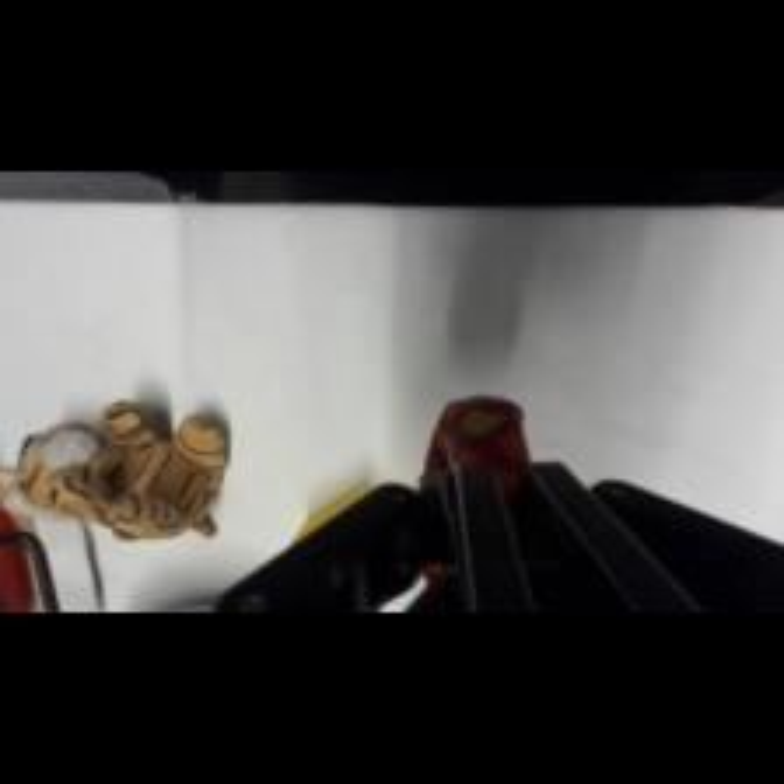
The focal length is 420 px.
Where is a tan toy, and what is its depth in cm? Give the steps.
Location: (134, 467)
Endpoints: (112, 534), (132, 403)
Apparent size = √((132 − 112)² + (534 − 403)²) = 133 px
True size ≈ 8.2 cm
Distance from the camera = focal length × true size ÷ apparent size = 420 × 8.2 ÷ 133 = 25.9 cm
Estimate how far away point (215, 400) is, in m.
0.30
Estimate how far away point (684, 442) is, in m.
0.26
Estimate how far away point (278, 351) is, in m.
0.28
